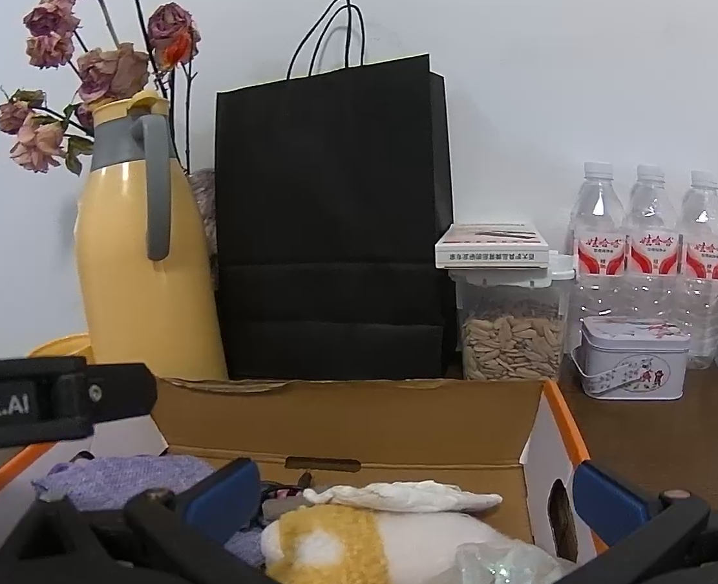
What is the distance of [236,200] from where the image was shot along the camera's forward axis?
1.699ft

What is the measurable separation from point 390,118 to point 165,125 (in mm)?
205

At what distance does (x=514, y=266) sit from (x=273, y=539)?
0.294m

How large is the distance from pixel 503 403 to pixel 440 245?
15.4cm

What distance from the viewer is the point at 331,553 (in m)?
0.179

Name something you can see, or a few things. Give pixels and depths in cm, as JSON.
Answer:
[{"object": "box", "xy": [353, 420], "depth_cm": 33.1}, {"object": "crumpled tissue", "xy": [411, 495], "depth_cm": 20.4}, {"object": "tin", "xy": [634, 359], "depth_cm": 38.9}]

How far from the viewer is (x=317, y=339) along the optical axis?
510 millimetres

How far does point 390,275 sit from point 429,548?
12.20 inches

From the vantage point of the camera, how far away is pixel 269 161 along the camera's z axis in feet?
1.632

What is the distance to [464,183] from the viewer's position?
0.540m

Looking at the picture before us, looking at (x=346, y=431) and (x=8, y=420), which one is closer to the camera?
(x=8, y=420)

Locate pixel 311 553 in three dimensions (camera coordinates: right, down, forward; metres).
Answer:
(-0.023, 0.108, 0.179)

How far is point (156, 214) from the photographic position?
37.1cm

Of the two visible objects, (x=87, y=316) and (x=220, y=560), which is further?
(x=87, y=316)

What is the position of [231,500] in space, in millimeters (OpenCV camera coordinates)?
(-33, 51, 109)

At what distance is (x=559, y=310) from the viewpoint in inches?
16.12

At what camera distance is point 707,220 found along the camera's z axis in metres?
0.418

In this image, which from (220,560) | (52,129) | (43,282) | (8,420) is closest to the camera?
(220,560)
